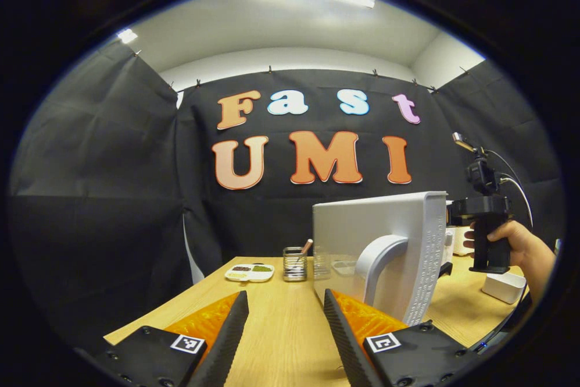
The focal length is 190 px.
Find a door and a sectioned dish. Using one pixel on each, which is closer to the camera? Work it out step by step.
Door: at (381, 244), depth ≈ 15.0 cm
Sectioned dish: at (249, 272), depth ≈ 60.8 cm
Compare the depths: 15.0 < 60.8
Answer: door
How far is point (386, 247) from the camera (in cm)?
14.1
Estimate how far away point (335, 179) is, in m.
0.883
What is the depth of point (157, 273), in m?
0.694
